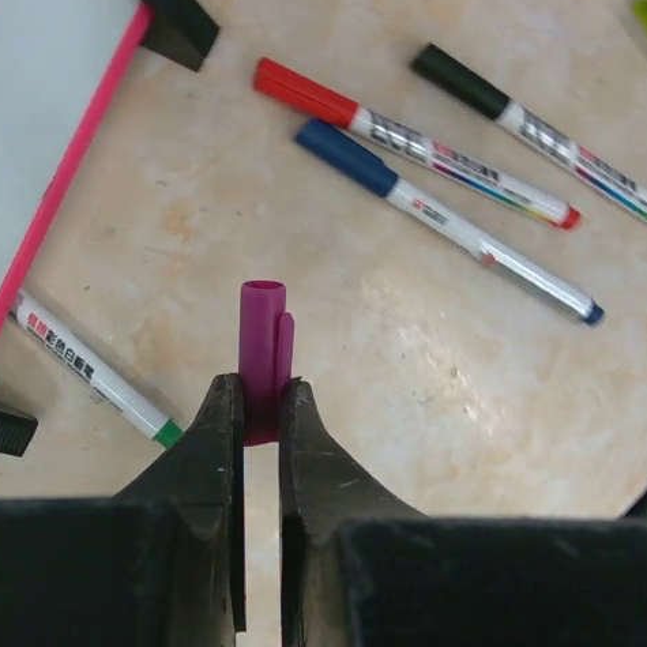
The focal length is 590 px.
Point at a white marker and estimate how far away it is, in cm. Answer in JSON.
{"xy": [435, 64], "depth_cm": 22.8}
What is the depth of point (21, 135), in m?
0.179
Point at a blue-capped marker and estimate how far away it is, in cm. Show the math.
Pixel: (319, 136)
Opposite edges: (303, 127), (599, 320)
Apparent size = sqrt((599 - 303)^2 + (320 - 127)^2) = 353 px
Physical size ≈ 14.1 cm
Distance from the camera = focal length * physical size / apparent size = 590 * 14.1 / 353 = 23.6 cm
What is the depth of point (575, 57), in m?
0.247
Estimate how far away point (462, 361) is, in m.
0.235
